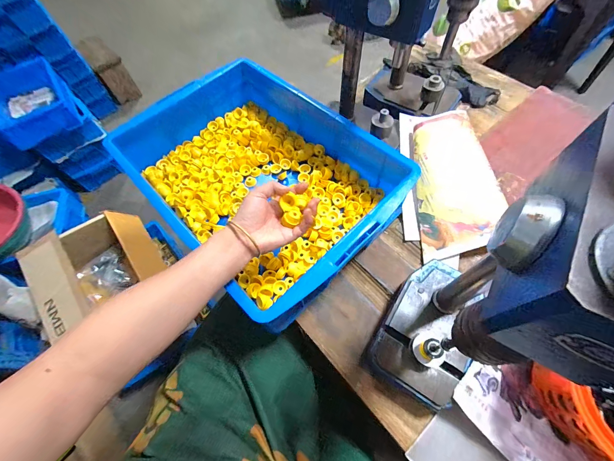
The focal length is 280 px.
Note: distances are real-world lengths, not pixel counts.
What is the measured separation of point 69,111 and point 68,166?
0.801 feet

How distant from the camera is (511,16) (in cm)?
124.4

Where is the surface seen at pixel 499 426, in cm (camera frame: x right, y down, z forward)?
(25.2, 25.6, 36.8)

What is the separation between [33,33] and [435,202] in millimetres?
1701

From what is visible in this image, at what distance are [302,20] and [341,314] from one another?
211.2cm

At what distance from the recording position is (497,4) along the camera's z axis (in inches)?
49.05

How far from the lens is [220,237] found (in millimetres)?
359

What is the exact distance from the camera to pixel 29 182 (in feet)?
3.616

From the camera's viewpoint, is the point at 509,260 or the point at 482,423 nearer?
the point at 509,260

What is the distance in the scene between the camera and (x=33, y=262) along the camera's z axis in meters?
0.738

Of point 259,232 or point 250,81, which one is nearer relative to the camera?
point 259,232

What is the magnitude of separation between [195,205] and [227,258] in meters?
0.257

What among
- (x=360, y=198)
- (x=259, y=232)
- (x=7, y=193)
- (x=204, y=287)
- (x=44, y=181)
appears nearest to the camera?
(x=204, y=287)

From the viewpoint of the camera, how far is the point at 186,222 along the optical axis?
0.556 meters

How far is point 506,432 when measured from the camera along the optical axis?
1.205 feet

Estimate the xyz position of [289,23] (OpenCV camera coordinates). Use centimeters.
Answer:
(-12.4, -143.3, 194.6)

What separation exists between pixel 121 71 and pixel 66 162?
26.79 inches

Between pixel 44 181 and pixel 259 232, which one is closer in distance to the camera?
pixel 259 232

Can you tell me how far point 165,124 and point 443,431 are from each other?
2.476 ft

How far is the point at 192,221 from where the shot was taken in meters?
0.550

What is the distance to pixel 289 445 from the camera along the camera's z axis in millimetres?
393

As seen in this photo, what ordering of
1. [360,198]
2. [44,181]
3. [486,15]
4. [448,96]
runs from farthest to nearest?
[486,15] → [44,181] → [448,96] → [360,198]

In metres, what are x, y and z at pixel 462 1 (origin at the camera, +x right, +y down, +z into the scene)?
(0.258, -0.382, 0.469)
